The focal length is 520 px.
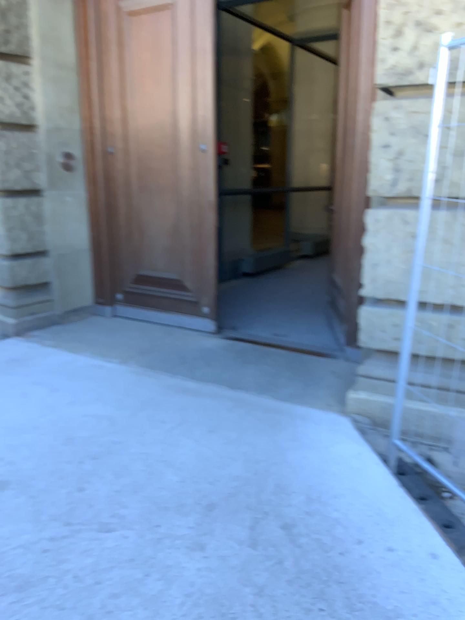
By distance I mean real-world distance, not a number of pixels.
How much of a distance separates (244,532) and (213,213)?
2.68 meters

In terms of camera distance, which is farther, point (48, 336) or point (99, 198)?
point (99, 198)

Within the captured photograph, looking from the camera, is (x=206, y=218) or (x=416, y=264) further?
(x=206, y=218)

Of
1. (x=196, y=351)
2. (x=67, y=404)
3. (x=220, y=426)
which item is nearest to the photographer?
(x=220, y=426)

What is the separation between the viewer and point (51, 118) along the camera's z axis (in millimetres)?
4289

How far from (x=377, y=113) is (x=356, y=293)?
1.14m

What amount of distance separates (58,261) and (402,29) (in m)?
3.29

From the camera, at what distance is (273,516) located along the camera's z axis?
2104mm

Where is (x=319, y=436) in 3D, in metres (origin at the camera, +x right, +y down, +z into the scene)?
(0.44, 0.65, 2.66)

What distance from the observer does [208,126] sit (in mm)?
3955

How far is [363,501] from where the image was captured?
85.7 inches

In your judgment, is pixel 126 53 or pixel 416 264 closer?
pixel 416 264

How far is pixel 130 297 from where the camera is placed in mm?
4668

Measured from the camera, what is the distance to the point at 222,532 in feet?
6.61

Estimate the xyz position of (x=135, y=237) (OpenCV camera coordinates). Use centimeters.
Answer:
(-85, -61, 451)

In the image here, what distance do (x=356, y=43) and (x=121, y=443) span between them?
2797 millimetres

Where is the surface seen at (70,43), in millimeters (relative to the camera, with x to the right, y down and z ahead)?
(-1346, -2182, 4305)

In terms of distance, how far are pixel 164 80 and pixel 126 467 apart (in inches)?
117

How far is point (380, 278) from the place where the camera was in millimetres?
2672

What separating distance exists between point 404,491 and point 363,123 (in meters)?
2.06

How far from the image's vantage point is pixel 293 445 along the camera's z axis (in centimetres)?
259

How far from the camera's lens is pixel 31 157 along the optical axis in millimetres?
4250

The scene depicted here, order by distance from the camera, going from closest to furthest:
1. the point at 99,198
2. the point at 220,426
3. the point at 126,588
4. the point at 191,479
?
the point at 126,588 < the point at 191,479 < the point at 220,426 < the point at 99,198
